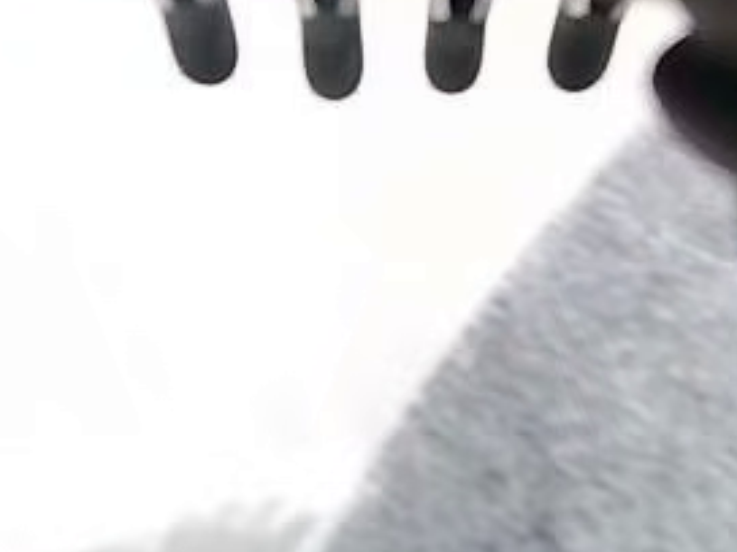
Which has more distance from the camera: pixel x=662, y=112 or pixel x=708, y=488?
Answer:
pixel x=708, y=488
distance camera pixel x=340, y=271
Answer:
around 0.659 meters
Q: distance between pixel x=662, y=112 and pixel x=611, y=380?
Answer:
around 0.568 meters
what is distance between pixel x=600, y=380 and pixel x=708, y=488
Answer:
around 0.103 meters
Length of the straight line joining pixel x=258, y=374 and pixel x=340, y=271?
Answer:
around 0.104 meters
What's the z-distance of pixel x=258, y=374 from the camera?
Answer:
around 0.618 meters
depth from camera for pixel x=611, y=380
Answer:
around 0.611 meters
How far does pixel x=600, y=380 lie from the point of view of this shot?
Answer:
around 0.611 meters
